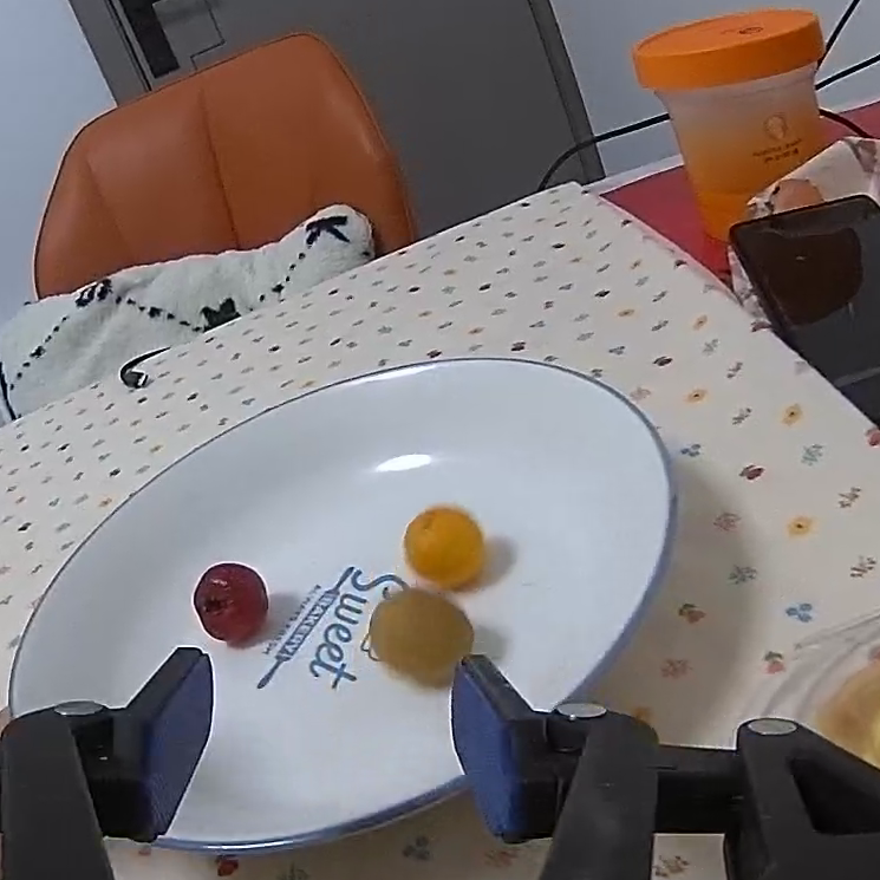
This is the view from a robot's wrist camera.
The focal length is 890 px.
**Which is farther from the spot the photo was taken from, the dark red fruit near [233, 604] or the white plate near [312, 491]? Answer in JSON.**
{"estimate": "white plate"}

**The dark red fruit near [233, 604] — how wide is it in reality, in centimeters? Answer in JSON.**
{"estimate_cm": 2.4}

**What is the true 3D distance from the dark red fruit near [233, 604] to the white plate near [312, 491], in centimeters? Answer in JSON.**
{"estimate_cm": 6.7}

